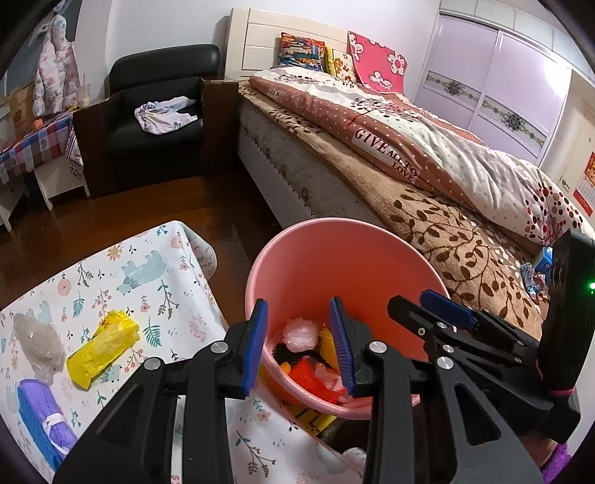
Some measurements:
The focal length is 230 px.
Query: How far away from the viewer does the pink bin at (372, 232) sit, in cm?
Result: 28.0 centimetres
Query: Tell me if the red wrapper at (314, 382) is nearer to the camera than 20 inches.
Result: Yes
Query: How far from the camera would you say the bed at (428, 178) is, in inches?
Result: 16.1 inches
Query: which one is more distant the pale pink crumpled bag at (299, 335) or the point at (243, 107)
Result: The point at (243, 107)
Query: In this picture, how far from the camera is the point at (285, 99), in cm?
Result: 73.4 centimetres
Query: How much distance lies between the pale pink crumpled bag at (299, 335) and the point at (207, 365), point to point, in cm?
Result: 29.7 centimetres
